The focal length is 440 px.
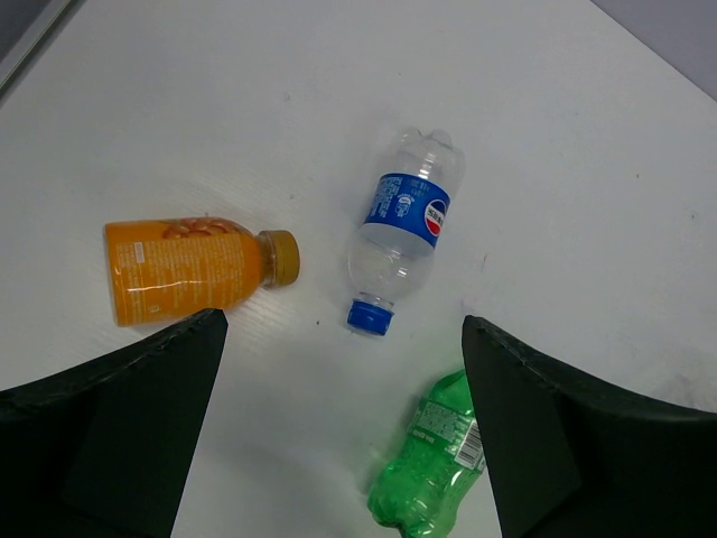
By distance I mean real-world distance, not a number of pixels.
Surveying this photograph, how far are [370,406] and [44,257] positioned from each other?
251mm

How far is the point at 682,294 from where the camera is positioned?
1.456 ft

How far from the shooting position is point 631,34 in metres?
0.464

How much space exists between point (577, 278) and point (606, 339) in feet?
0.209

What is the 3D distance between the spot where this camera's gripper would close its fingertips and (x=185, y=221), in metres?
0.163

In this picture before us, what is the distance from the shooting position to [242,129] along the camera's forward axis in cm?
33.6

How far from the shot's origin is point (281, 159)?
34.2 centimetres

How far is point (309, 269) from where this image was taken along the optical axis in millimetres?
339

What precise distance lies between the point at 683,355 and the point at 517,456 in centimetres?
44.7

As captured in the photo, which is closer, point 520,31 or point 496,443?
point 496,443

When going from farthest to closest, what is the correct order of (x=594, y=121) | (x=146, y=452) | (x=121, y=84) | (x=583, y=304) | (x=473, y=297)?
(x=594, y=121) → (x=583, y=304) → (x=473, y=297) → (x=121, y=84) → (x=146, y=452)

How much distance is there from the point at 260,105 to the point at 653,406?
0.334 metres

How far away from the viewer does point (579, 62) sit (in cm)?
43.8

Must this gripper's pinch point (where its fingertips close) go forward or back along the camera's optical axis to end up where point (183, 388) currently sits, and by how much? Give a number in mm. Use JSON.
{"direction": "back", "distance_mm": 33}

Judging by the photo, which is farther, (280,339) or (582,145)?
(582,145)

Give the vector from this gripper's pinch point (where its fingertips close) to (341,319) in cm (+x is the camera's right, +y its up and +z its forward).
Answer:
(-0.7, -1.9, 19.2)

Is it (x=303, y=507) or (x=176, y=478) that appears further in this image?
(x=303, y=507)

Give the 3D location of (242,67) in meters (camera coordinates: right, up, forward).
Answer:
(-0.090, 0.160, 0.341)

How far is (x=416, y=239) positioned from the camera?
30.8cm

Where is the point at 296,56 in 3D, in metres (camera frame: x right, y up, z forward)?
(-0.050, 0.176, 0.354)

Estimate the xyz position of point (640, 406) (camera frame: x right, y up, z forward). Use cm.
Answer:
(4.7, -2.2, 7.2)

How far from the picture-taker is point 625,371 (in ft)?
1.355

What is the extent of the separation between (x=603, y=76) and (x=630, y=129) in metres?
0.060

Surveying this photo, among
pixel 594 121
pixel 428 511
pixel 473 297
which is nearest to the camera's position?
pixel 428 511

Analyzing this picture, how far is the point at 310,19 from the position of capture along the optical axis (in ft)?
1.186

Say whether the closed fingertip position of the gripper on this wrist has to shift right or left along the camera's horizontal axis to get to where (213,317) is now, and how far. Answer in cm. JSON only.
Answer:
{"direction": "left", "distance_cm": 4.0}

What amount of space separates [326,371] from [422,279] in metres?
0.100
